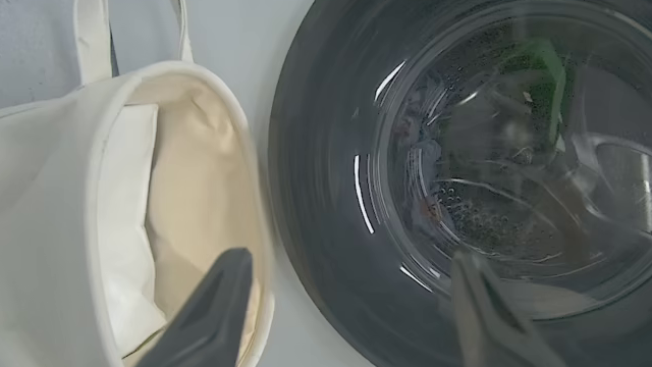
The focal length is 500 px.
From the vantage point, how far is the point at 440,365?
1.485 ft

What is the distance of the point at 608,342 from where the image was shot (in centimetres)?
42.4

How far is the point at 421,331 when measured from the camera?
1.583 ft

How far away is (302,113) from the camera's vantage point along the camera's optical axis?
0.482 m

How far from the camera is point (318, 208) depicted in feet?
1.642

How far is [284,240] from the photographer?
0.513 metres

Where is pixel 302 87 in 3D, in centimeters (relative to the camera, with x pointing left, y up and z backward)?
(2.2, 8.9, -47.7)

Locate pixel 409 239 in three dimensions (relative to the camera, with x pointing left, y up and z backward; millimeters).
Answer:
(-83, -56, -498)

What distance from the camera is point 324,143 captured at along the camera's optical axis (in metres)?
0.490

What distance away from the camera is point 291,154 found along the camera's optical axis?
19.15 inches

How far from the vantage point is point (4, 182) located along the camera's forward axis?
1.093 feet
